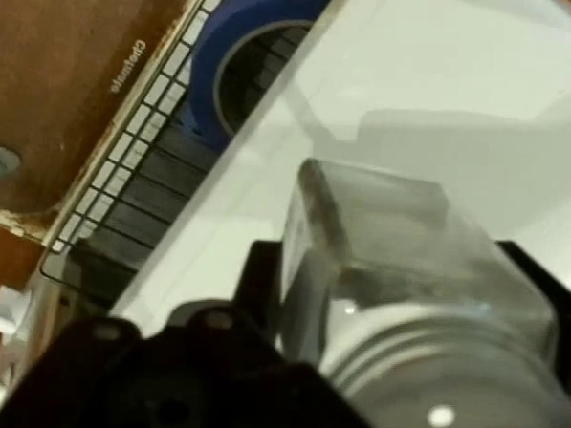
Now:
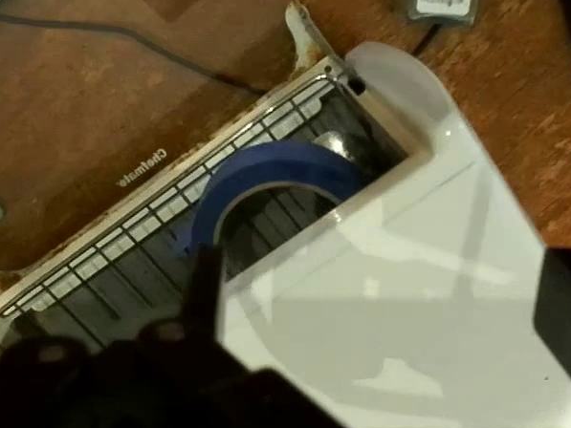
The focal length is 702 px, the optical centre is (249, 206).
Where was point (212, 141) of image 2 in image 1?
[184, 14]
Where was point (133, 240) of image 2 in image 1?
[146, 142]
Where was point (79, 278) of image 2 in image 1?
[110, 196]
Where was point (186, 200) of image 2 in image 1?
[181, 83]
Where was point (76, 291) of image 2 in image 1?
[113, 209]
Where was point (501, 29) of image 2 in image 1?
out of view
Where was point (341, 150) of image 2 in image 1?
out of view
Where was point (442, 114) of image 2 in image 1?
out of view
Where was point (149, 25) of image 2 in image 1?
out of view
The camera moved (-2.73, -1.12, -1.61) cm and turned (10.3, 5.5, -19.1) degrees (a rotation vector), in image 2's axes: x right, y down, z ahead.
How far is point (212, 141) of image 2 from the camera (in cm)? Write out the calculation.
In image 1: (184, 14)
Lens distortion: small
Corrected for the turn = (184, 14) rotated by (-10.3, -5.5, 19.1) degrees = (164, 120)
Shift in x = 164 - 212 = -48 px
Pixels from centre = 164 - 249 = -85 px
Depth = (focal length · move right - pixels from centre · move ahead) / shift = (702 · (-2.73) - (-85) · (-1.61)) / (-48) = (-1916.46 - 136.85) / (-48) = -2053.31 / (-48) = 42.8 cm
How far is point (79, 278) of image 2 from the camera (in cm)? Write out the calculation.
In image 1: (110, 196)
Lens distortion: small
Corrected for the turn = (110, 196) rotated by (-10.3, -5.5, 19.1) degrees = (28, 264)
Shift in x = 28 - 79 = -51 px
Pixels from centre = 28 - 249 = -221 px
Depth = (focal length · move right - pixels from centre · move ahead) / shift = (702 · (-2.73) - (-221) · (-1.61)) / (-51) = (-1916.46 - 355.81) / (-51) = -2272.27 / (-51) = 44.6 cm
